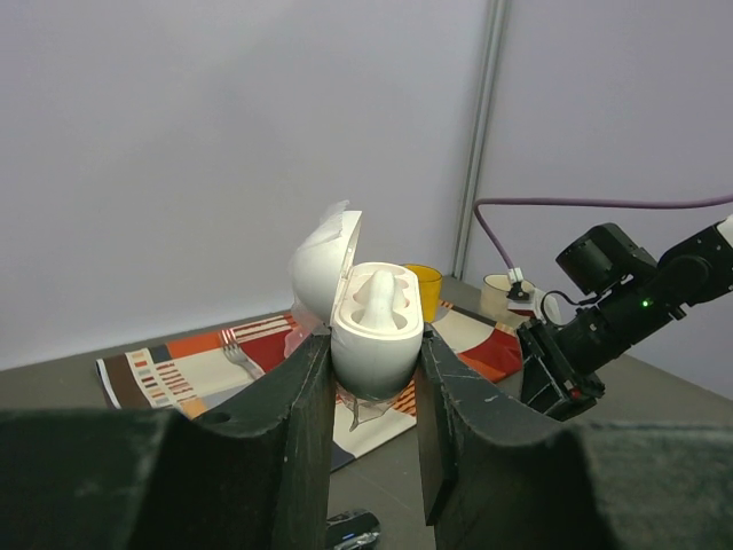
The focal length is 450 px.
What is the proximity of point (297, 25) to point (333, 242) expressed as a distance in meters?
0.684

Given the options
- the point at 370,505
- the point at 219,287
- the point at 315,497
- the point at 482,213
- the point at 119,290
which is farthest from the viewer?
the point at 482,213

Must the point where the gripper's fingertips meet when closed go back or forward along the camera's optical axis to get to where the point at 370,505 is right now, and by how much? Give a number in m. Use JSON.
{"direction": "forward", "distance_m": 0.266}

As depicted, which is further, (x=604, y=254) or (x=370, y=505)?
(x=604, y=254)

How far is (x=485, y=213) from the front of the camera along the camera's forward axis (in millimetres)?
1014

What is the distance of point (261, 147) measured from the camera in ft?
2.329

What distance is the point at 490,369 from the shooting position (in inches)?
25.70

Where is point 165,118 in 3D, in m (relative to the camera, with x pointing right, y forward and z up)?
(-0.284, 0.611, 0.216)

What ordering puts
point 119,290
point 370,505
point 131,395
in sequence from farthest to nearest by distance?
point 119,290
point 131,395
point 370,505

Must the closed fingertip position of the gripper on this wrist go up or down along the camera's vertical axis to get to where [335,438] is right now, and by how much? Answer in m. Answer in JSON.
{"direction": "down", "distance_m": 0.161}

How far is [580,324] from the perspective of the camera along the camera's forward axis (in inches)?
18.81

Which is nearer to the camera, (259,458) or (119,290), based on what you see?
(259,458)

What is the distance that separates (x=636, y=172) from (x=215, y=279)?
72.8cm

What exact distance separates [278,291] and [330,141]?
28.2cm

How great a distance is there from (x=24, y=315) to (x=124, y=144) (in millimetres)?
258

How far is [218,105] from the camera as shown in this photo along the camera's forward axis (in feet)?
2.127

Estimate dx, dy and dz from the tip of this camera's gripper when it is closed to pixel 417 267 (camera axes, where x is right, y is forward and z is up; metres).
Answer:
(0.080, 0.660, 0.034)

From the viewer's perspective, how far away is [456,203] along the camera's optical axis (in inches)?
41.03

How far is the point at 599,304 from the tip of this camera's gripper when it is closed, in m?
0.395

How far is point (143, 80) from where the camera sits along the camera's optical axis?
58.1cm

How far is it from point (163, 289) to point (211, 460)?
0.705 metres

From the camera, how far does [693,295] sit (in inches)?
15.33

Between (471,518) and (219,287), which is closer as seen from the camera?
(471,518)

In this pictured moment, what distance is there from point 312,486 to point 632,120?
85.9cm

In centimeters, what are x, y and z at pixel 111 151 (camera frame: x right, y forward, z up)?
(-34.3, 58.3, 16.3)

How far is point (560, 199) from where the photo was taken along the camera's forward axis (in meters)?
0.867

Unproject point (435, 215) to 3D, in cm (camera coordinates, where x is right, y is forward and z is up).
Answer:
(14.3, 101.2, 13.5)
